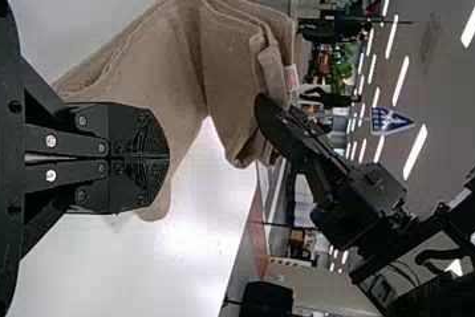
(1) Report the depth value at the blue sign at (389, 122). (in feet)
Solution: Approx. 11 feet.
